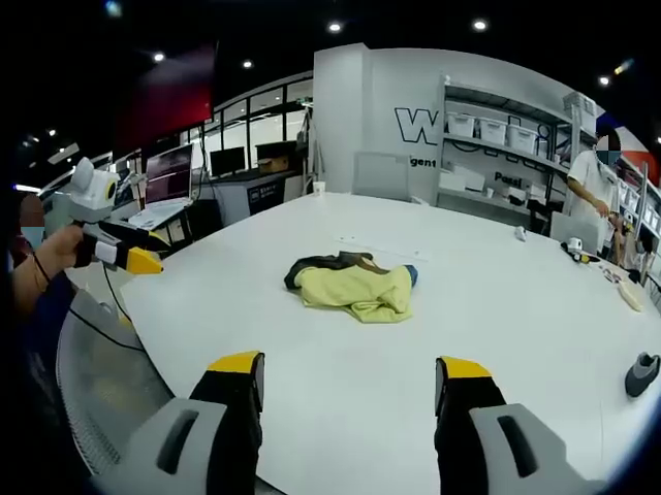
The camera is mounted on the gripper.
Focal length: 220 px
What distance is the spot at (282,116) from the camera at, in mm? Approximately 3300 mm.
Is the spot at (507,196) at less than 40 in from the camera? no
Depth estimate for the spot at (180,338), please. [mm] About 300 mm from the camera.
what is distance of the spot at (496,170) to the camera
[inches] I'd say 78.7 in.
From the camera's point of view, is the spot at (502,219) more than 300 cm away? no
